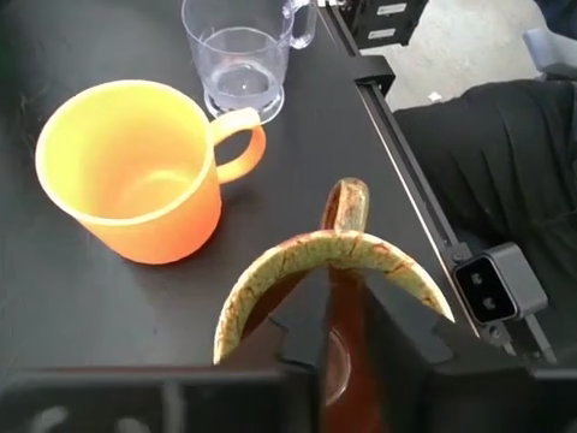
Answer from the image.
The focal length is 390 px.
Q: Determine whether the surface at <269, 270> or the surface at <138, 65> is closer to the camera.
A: Closer: the surface at <269, 270>
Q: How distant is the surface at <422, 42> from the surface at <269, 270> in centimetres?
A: 174.2 centimeters or so.
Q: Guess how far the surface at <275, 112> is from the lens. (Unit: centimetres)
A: Close to 33.1 centimeters.
